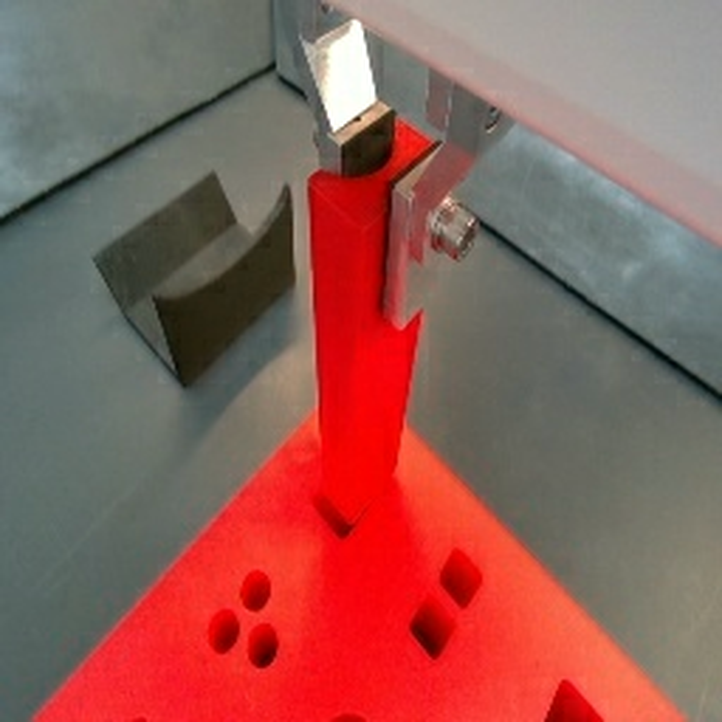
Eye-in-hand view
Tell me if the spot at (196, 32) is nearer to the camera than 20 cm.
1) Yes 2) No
2)
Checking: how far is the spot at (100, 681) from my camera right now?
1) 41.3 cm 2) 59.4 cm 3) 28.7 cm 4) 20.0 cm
4)
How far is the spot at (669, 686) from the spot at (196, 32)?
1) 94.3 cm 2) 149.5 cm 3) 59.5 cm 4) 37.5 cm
3)
